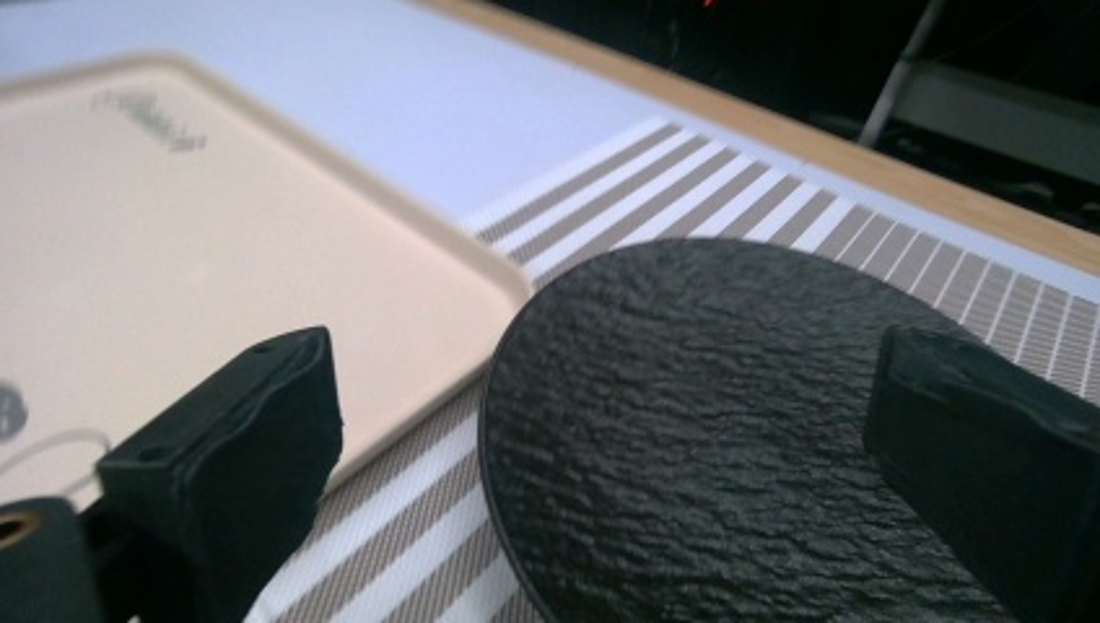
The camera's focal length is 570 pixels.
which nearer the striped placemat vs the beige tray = striped placemat
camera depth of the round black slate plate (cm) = 20.4
